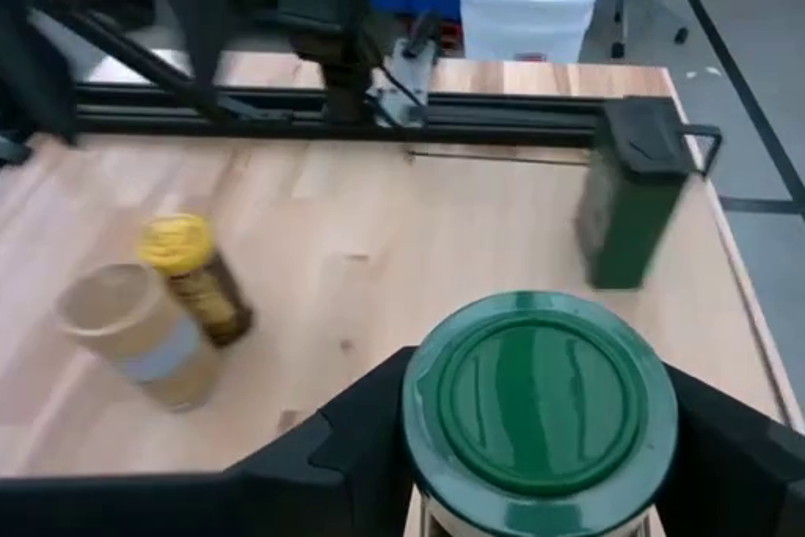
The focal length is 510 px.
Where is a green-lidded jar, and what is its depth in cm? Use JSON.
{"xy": [542, 412], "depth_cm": 7.8}
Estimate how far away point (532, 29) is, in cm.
145.9
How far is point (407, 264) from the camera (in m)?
0.47
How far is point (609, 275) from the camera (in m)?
0.27
